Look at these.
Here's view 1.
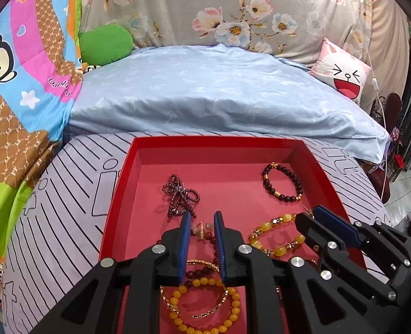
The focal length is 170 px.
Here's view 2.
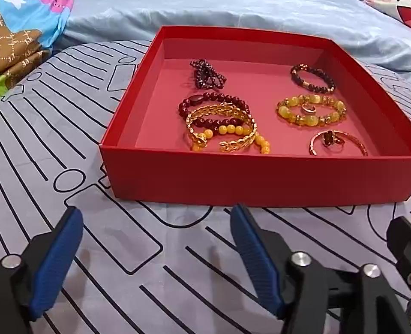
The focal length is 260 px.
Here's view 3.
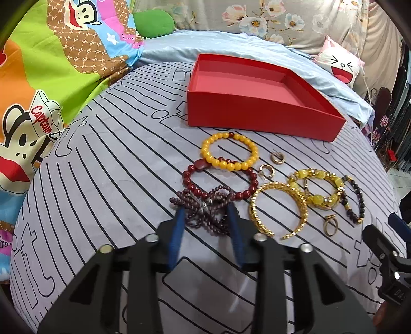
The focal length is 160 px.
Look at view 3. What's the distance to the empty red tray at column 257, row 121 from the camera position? around 18.5 centimeters
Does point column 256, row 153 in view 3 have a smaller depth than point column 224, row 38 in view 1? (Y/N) Y
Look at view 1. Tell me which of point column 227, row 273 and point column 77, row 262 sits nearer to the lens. point column 227, row 273
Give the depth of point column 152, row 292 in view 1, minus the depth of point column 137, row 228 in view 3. -6.7 centimeters
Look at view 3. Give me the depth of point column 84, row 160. around 15.3 centimeters
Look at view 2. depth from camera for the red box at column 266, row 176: around 15.2 centimeters
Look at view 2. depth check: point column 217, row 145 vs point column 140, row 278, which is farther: point column 217, row 145
